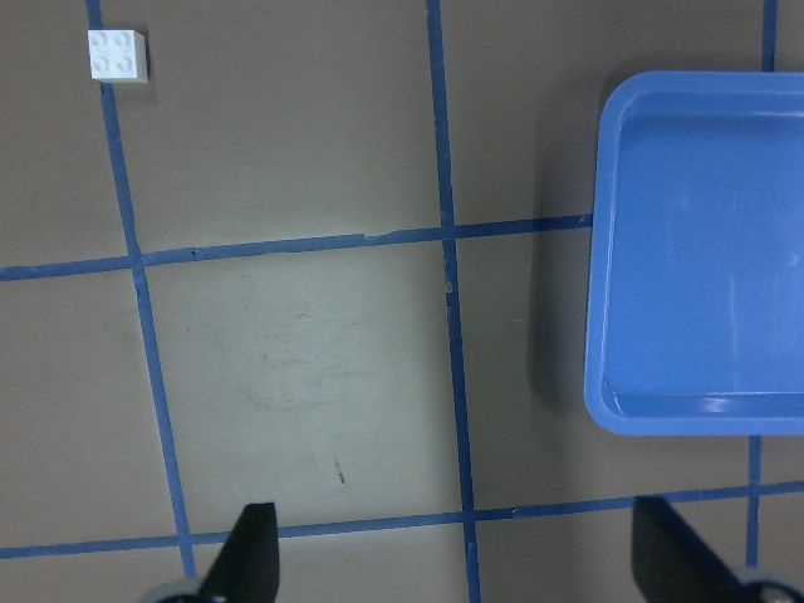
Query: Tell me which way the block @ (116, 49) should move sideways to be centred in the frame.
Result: right
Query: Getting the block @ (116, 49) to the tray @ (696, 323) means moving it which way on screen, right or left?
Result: right
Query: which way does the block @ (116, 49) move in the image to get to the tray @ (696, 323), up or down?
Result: down
